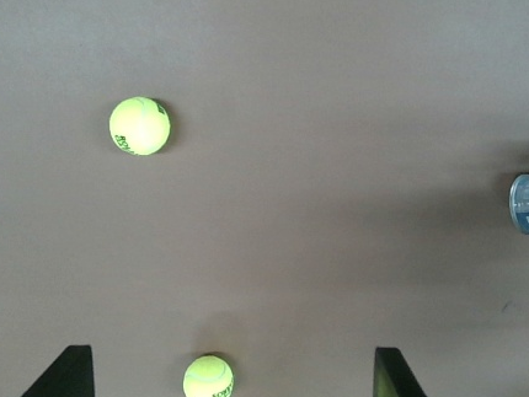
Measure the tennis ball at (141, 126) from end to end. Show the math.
Actual span ≈ 6.7 cm
Endpoints: (110, 126), (170, 126)
Span in pixels = 170 - 110 = 60 px
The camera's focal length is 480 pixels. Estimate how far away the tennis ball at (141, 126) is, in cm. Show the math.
Distance from the camera = focal length × actual span / span in pixels = 480 × 6.7 / 60 = 53.6 cm
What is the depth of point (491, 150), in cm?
60.6
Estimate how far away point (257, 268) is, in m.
0.64
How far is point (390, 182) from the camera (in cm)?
61.4
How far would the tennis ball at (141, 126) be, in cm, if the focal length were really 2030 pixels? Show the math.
Distance from the camera = focal length × actual span / span in pixels = 2030 × 6.7 / 60 = 226.7 cm
